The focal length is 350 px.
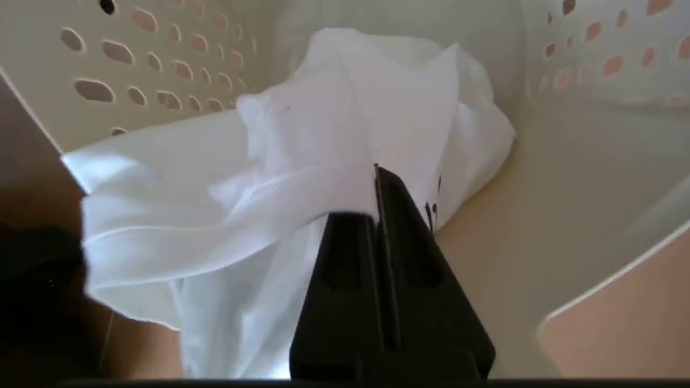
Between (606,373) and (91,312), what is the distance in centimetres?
78.5

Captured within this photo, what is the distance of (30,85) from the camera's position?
186 mm

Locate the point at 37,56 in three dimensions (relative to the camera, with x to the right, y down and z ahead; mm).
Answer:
(-172, -79, 195)

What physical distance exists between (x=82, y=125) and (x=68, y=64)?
4.3 cm

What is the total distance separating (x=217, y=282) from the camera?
155 millimetres

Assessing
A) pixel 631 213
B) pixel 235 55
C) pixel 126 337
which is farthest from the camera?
pixel 126 337

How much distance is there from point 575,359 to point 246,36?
60.1 cm

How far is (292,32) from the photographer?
449mm

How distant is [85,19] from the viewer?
0.23m

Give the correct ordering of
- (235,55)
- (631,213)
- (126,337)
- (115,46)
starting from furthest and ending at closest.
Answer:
(126,337), (235,55), (115,46), (631,213)

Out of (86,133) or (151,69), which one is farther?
(151,69)

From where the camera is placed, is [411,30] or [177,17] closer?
[177,17]

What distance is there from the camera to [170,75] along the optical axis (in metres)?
0.29

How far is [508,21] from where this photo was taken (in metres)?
0.38

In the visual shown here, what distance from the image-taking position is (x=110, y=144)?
189 mm

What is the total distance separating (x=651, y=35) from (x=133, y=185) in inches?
12.62

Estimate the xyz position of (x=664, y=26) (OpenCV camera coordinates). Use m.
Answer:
(0.198, -0.104, 0.210)

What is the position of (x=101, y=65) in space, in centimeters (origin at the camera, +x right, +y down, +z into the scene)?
(-16.3, -8.9, 23.4)

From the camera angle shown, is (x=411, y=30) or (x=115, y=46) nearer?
(x=115, y=46)

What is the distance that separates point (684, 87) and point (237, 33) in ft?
1.29

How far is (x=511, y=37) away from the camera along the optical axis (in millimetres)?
381

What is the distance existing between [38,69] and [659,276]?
643mm

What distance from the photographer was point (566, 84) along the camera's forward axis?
299 millimetres
